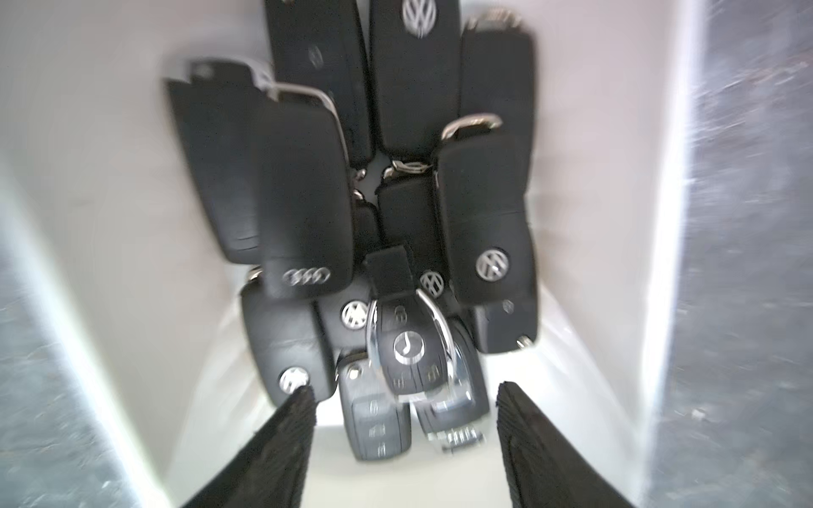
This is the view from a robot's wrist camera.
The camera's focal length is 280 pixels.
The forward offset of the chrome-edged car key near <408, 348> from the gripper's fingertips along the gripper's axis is 0.03 metres.
